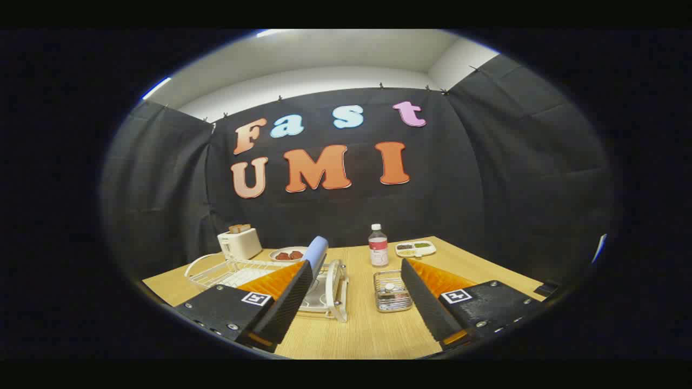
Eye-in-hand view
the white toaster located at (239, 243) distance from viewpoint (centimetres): 62
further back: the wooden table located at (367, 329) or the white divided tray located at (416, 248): white divided tray
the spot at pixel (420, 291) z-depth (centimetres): 9
